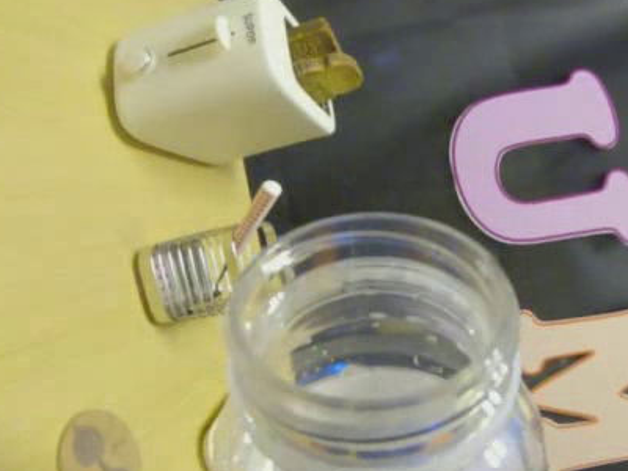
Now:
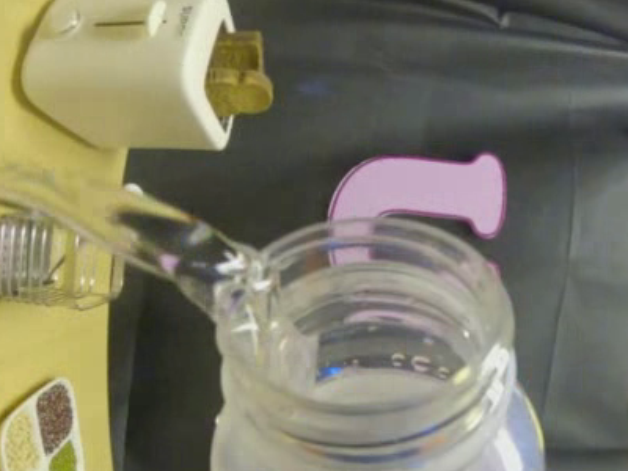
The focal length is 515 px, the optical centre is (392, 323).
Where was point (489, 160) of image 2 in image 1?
[583, 76]
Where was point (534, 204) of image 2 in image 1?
out of view
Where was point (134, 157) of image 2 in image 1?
[251, 164]
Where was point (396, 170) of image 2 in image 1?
[499, 108]
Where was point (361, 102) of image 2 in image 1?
[442, 55]
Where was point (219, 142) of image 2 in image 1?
[328, 126]
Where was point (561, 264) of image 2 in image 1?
out of view
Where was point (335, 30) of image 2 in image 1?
out of view
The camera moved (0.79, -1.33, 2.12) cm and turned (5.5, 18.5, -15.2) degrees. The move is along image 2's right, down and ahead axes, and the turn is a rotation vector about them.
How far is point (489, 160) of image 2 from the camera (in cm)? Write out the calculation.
Match in image 1: (583, 76)
Lens distortion: too large to triangulate
Depth by eye ≈ 87.6 cm
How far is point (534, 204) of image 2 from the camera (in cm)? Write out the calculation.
Match in image 1: out of view, so can't triangulate
Depth by eye ≈ 89.2 cm
